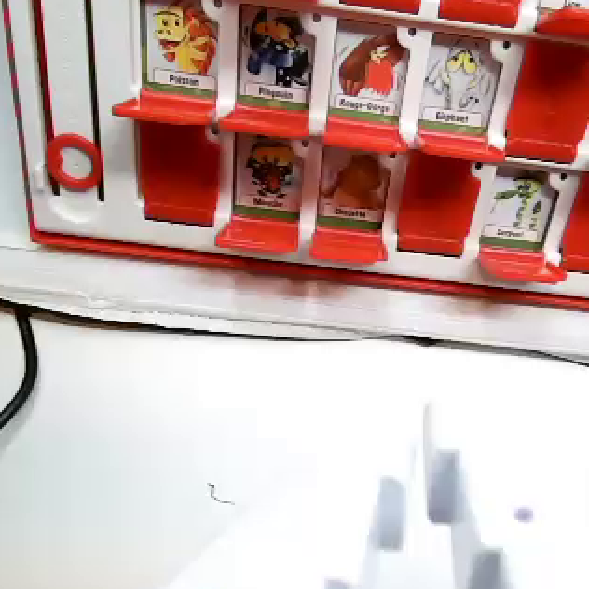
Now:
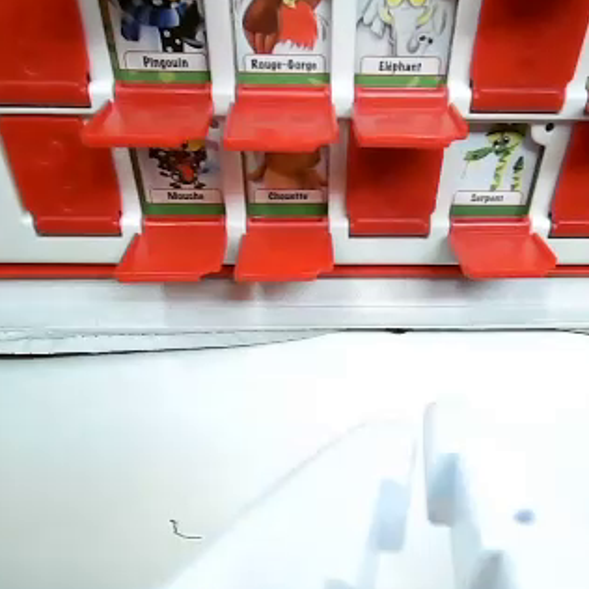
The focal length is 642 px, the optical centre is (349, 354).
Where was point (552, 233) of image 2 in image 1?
[562, 266]
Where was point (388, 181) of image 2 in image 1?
[433, 207]
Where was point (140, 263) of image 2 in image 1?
[224, 244]
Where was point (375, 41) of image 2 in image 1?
[436, 96]
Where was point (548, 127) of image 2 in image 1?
[563, 176]
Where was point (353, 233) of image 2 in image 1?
[400, 247]
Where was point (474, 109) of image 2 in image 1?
[507, 152]
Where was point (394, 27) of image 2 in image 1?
[450, 87]
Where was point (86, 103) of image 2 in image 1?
[211, 113]
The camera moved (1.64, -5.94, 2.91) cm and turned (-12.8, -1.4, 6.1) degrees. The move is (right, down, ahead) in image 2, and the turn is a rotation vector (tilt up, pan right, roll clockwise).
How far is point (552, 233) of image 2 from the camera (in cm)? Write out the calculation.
Match in image 1: (562, 266)
Lens distortion: small
Without the rotation = (562, 266) rotated by (12.8, 1.4, -6.1) degrees = (574, 86)
Disparity in y = 86 − 233 = -147 px
Pixels from centre = 86 − 354 = -268 px
Depth = (focal length × move down − pixels from centre × move ahead) / disparity = (642 × (-5.94) − (-268) × 2.91) / (-147) = (-3813.48 − (-779.88)) / (-147) = -3033.6 / (-147) = 20.6 cm
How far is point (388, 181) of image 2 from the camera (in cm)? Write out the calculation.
Match in image 1: (433, 207)
Lens distortion: small
Without the rotation = (433, 207) rotated by (12.8, 1.4, -6.1) degrees = (431, 34)
Disparity in y = 34 − 181 = -147 px
Pixels from centre = 34 − 354 = -320 px
Depth = (focal length × move down − pixels from centre × move ahead) / disparity = (642 × (-5.94) − (-320) × 2.91) / (-147) = (-3813.48 − (-931.2)) / (-147) = -2882.28 / (-147) = 19.6 cm
